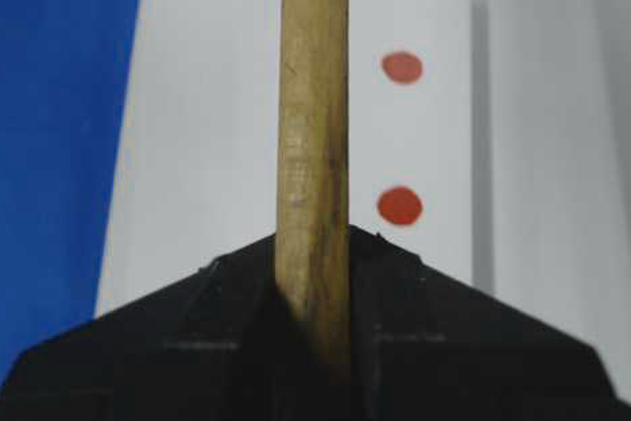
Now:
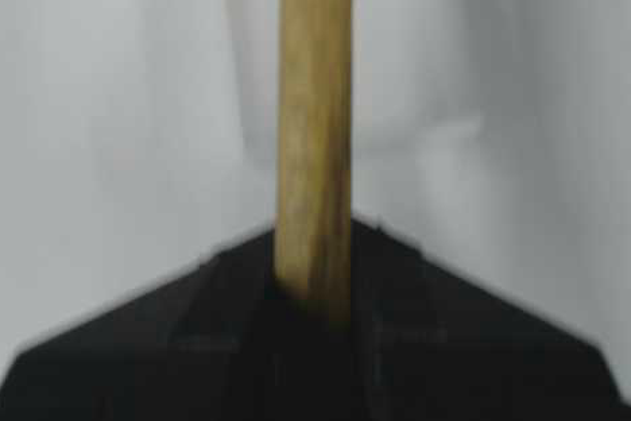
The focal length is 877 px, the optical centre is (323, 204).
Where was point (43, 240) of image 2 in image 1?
out of view
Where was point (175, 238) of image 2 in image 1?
out of view
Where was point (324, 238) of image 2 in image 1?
moved
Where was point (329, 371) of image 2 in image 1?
moved
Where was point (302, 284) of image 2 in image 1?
moved
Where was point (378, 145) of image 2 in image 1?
out of view
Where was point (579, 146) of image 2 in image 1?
out of view
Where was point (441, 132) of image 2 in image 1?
out of view
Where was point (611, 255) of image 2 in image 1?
out of view
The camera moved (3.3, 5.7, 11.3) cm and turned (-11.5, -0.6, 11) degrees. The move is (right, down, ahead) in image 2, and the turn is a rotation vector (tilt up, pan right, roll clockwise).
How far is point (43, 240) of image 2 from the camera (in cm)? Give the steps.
Match in image 1: out of view, so can't triangulate
Estimated depth ~ 21.5 cm
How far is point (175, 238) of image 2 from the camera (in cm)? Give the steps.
Match in image 1: out of view, so can't triangulate
Estimated depth ~ 21.5 cm
